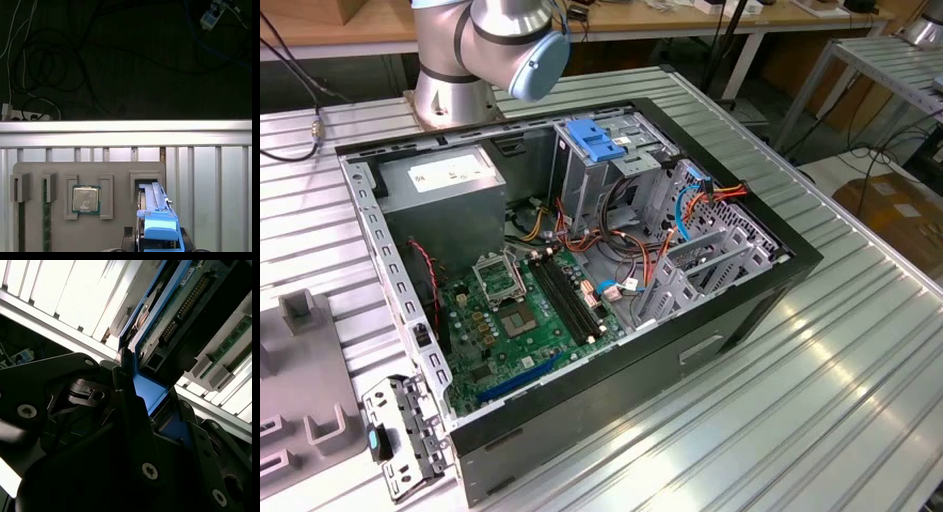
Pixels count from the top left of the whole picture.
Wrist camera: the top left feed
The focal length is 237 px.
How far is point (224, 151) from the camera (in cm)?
33.9
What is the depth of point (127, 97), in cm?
117.0
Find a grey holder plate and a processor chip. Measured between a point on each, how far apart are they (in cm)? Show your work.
Grey holder plate: at (114, 173), depth ≈ 32.4 cm
Processor chip: at (85, 199), depth ≈ 31.1 cm
Offset across the image ≈ 4.9 cm
Depth offset = 32.4 - 31.1 = 1.3 cm
Total distance = √(offset across the image² + depth offset²) = √(4.9² + 1.3²) = 5.1 cm
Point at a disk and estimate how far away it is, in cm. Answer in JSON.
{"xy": [154, 206], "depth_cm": 17.2}
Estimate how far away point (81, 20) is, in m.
1.158
